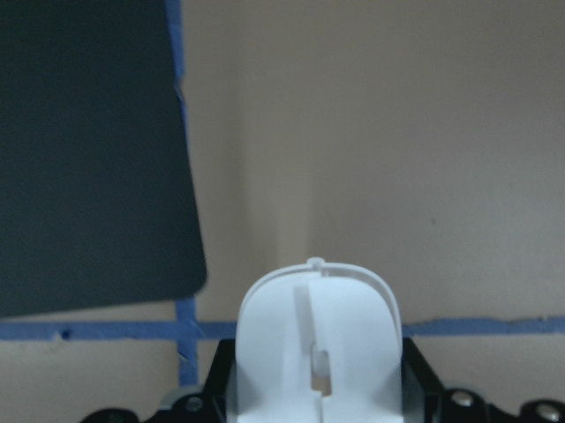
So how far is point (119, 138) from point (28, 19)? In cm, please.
5.9 centimetres
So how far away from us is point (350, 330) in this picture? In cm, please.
12.9 centimetres
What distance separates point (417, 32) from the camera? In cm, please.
18.0 centimetres
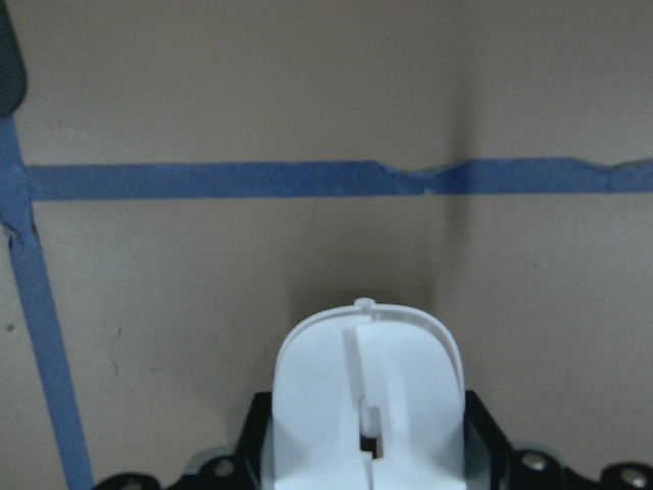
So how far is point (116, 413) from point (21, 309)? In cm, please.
4.5 centimetres
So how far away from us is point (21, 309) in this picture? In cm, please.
14.5 centimetres
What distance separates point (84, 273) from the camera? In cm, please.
14.1 centimetres
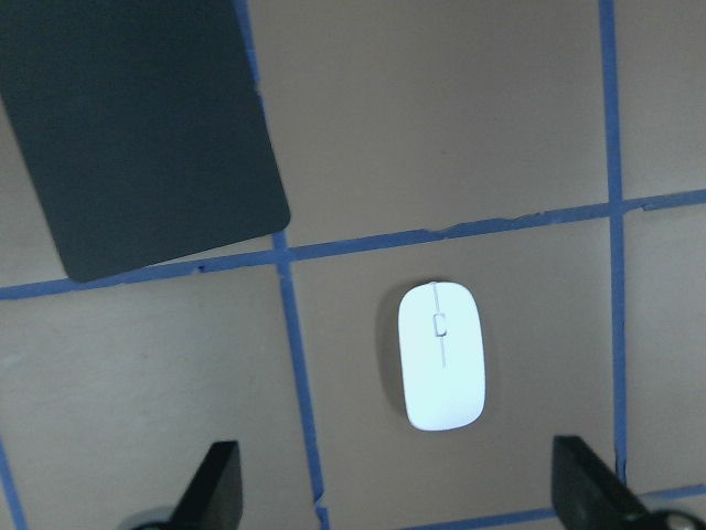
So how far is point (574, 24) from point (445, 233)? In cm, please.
15.9 centimetres
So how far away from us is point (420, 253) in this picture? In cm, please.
36.3 centimetres
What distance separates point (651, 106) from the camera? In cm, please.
34.6 centimetres
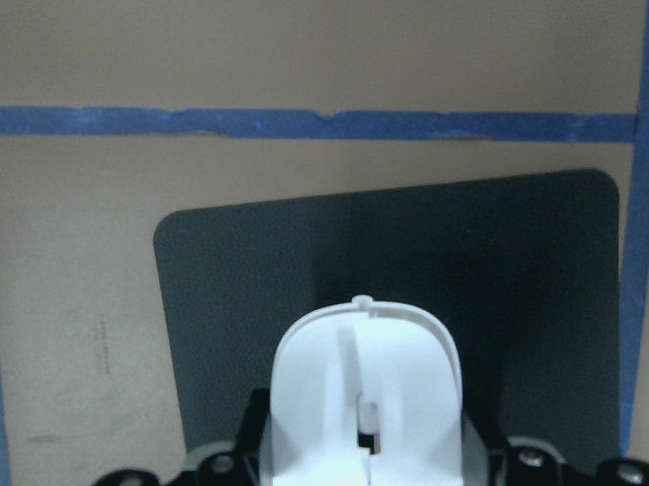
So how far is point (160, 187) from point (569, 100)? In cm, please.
14.5 centimetres
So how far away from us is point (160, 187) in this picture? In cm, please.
16.7 centimetres
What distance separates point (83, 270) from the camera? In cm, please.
17.1 centimetres
